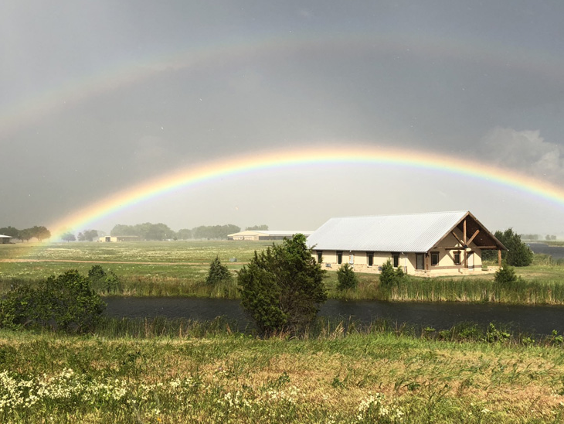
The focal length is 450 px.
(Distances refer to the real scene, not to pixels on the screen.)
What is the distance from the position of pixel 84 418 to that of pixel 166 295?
30.8m

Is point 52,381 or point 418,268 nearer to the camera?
point 52,381

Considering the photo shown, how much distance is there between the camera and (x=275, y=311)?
17.4 metres

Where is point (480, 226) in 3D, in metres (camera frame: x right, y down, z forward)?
(20.02, 1.50, 43.59)

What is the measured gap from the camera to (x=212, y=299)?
33.7 metres

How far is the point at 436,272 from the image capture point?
4151cm

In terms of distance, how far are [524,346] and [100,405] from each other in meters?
13.9

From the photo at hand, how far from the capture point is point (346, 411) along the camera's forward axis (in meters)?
6.24

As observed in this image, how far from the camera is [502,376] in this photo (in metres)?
9.12

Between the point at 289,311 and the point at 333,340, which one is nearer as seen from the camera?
the point at 333,340

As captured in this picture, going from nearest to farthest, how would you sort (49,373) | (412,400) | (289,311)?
(412,400), (49,373), (289,311)

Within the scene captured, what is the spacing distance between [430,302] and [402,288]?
2269 mm

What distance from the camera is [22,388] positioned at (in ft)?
23.5

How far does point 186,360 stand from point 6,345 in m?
4.82

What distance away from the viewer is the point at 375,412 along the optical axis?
19.2ft

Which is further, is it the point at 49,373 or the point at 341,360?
the point at 341,360

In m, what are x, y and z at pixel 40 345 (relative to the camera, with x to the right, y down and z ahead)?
(-6.08, 3.39, 11.74)

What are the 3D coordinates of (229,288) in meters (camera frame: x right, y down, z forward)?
(-3.99, 5.87, 34.41)

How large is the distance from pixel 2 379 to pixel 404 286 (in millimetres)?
28772

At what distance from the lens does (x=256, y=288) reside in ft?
57.5

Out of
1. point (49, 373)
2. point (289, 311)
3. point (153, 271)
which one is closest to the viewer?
point (49, 373)

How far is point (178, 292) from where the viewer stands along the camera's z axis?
35747 mm

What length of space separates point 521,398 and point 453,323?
1717 cm
